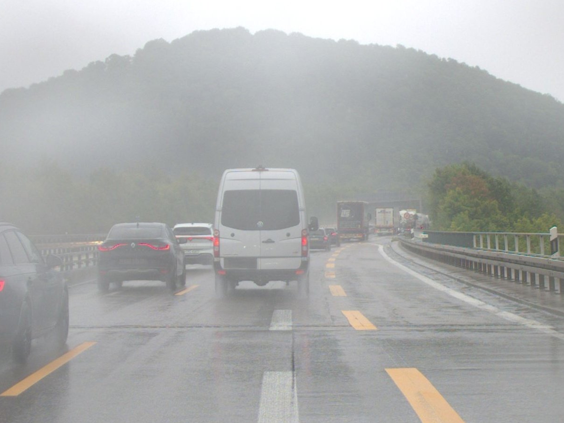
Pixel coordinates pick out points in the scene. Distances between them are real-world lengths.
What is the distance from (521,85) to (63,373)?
887cm

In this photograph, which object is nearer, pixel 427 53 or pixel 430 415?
pixel 430 415

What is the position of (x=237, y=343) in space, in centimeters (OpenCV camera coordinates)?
(-89, 262, 3210)

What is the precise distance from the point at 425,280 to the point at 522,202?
169 cm

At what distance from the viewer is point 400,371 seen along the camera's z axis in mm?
15036

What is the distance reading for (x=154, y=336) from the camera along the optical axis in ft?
117

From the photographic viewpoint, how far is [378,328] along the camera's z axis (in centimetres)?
2144

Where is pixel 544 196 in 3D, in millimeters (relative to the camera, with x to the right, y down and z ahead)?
(3544, -200, 21737)

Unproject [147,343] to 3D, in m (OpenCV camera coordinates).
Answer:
(-2.98, 2.91, 35.58)

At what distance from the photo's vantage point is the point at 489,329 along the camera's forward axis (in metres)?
21.8

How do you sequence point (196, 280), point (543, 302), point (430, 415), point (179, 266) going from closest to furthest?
1. point (430, 415)
2. point (543, 302)
3. point (196, 280)
4. point (179, 266)

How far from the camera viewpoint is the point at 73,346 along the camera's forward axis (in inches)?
663

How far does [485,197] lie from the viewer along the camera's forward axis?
855 inches

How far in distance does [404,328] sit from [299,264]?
10.3 m

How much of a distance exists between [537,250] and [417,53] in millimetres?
3136

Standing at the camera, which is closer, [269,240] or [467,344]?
[467,344]

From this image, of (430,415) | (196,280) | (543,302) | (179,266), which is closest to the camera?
(430,415)

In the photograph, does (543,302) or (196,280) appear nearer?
(543,302)

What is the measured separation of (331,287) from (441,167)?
34.9 feet

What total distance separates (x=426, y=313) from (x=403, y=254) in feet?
2.81

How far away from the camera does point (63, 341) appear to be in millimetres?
16909

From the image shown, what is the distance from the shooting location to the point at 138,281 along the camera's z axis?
35.7 meters

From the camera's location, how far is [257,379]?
31961mm
